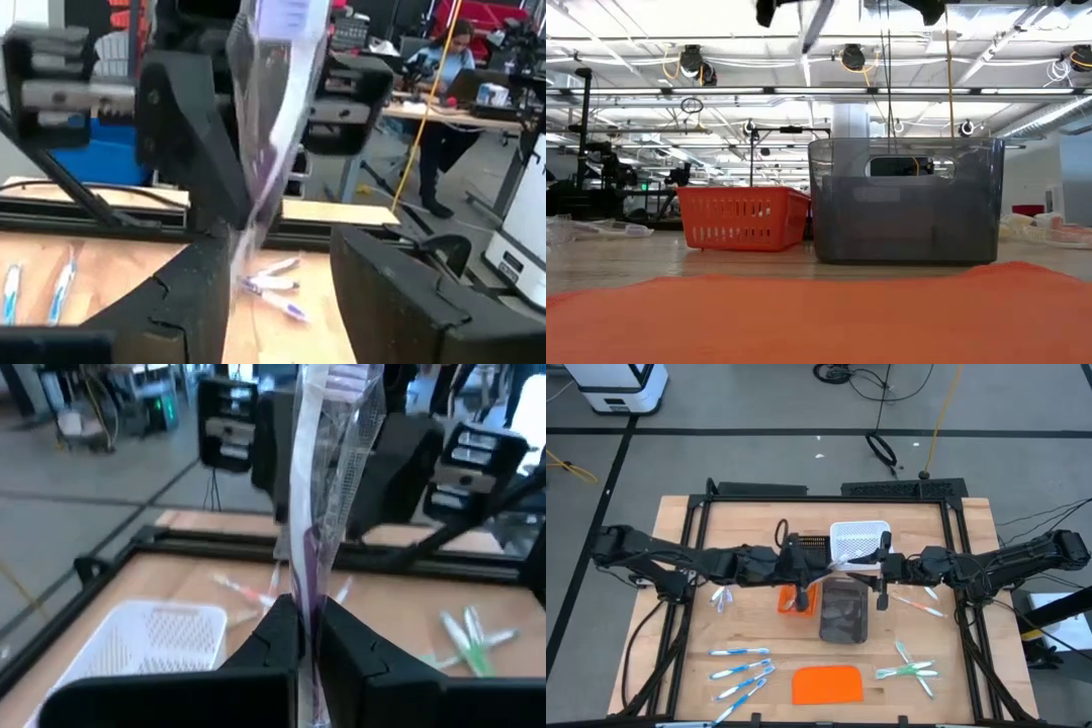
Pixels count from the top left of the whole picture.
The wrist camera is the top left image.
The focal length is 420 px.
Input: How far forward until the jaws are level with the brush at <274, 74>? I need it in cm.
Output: The fingertips would come level with the brush at <274, 74> after a forward move of 2.4 cm.
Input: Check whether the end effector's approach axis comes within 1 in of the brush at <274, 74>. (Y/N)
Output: N.
